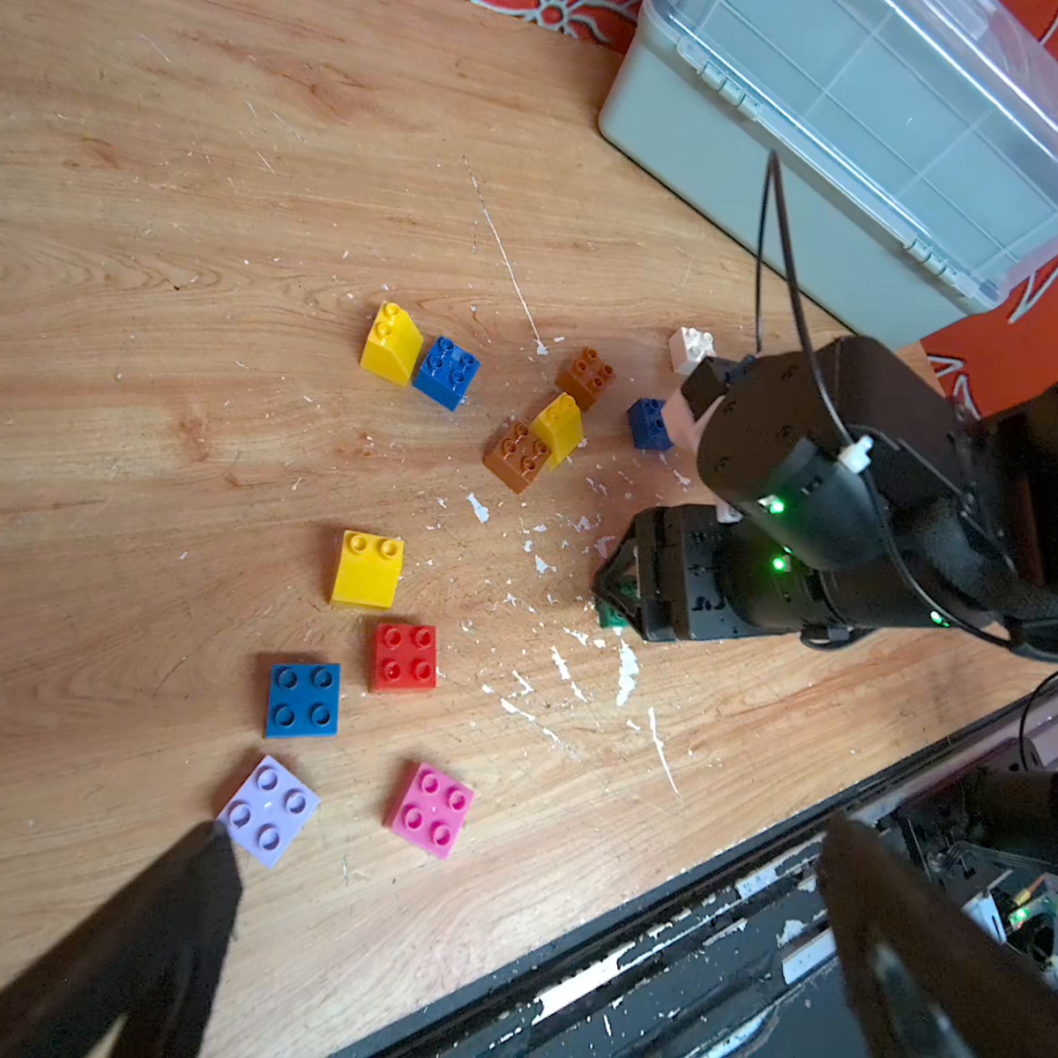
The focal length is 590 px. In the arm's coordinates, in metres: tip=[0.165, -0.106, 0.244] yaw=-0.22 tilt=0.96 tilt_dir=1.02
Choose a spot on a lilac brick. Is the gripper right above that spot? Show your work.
Lilac brick: pixel (269, 809)
Spot straight below the gripper: (322, 811)
Gap right in the image ~ -0.026 m
Gap up in the image ~ 0.001 m
Image right, in the arm's axes = (cos(yaw), sin(yaw)) = (cos(-0.22), sin(-0.22)) = (0.976, -0.218)
Image up, in the arm's axes = (-sin(yaw), cos(yaw)) = (0.218, 0.976)
Move = gap right * image right + gap up * image up = -0.026 * (0.976, -0.218) + 0.001 * (0.218, 0.976) = (-0.025, 0.007) m
Goal = tip + move = (0.165, -0.106) + (-0.025, 0.007) = (0.140, -0.099) m
Length of the move = sqrt((-0.025)**2 + 0.007**2) = 0.026 m
Lined up (within 0.02 m)? 0.026 >= 0.02, so no
